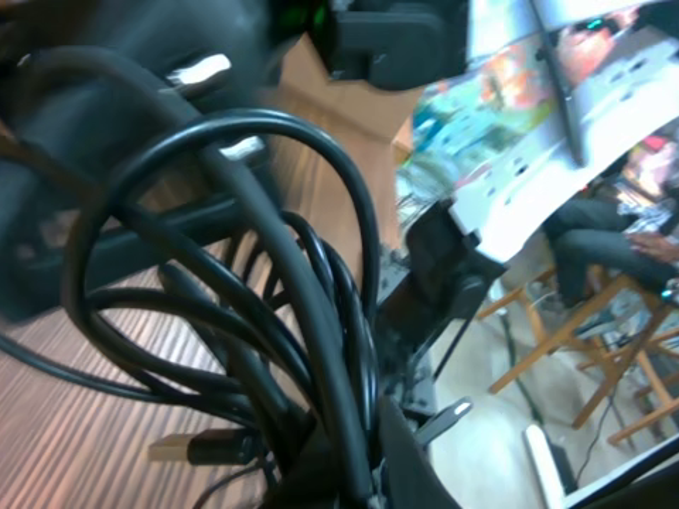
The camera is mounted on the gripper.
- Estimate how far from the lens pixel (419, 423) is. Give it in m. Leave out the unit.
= 0.42
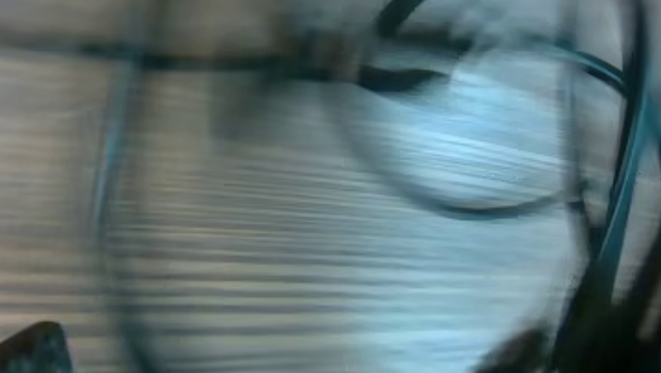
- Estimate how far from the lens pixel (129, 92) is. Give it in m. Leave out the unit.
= 0.14
